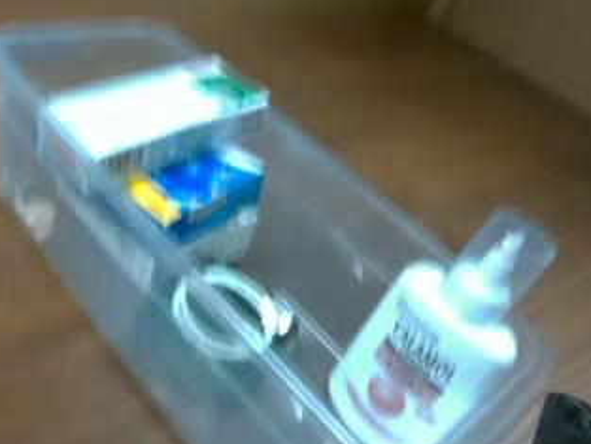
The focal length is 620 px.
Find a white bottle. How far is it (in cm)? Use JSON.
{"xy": [423, 356], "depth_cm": 28.0}
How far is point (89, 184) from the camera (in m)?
0.290
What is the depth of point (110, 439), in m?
0.281
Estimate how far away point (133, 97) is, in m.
0.331
